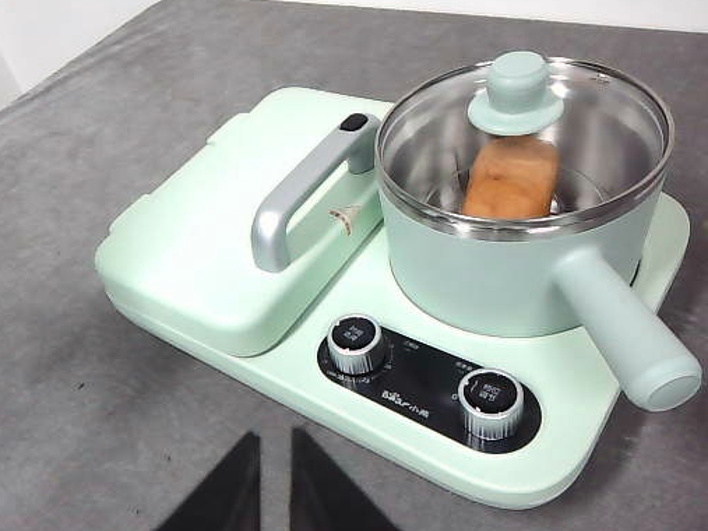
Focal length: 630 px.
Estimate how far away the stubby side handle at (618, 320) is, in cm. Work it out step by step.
Physical size ≈ 8.5 cm
Edges: (570, 255), (680, 403)
Apparent size = √((680 - 570)² + (403 - 255)²) = 184 px
Distance = focal length × physical size / apparent size = 630 × 8.5 / 184 = 29.1 cm
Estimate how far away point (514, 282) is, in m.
0.339
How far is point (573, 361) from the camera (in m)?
0.356
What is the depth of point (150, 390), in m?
0.485
